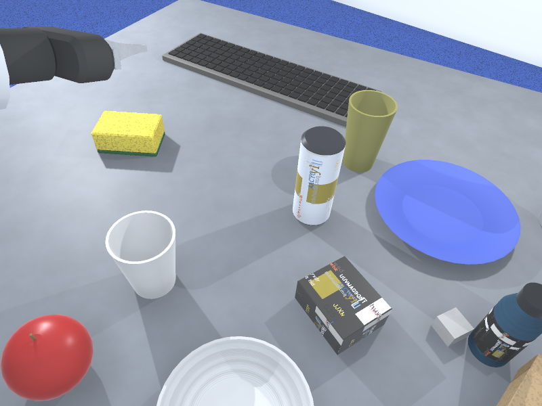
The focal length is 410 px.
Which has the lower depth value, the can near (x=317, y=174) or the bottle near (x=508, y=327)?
The bottle
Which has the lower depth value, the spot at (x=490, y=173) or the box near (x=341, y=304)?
The box near (x=341, y=304)
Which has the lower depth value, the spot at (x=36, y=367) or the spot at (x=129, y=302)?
The spot at (x=36, y=367)
